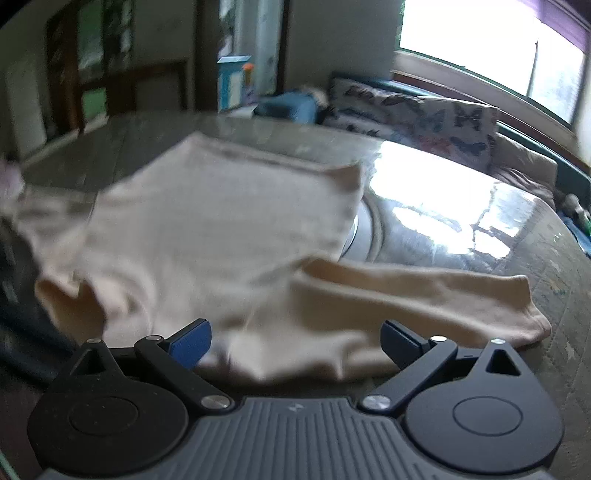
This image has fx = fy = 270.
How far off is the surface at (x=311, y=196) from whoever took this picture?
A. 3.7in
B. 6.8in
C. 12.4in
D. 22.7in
C. 12.4in

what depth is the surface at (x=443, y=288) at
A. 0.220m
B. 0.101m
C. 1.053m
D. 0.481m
A. 0.220m

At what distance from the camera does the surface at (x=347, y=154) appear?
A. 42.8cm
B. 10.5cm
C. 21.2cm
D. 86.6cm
A. 42.8cm

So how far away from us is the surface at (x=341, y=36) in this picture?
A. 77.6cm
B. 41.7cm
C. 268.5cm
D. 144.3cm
D. 144.3cm

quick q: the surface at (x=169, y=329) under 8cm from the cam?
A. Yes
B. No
B. No

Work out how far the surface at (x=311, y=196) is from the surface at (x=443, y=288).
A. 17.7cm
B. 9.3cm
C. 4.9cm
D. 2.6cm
A. 17.7cm

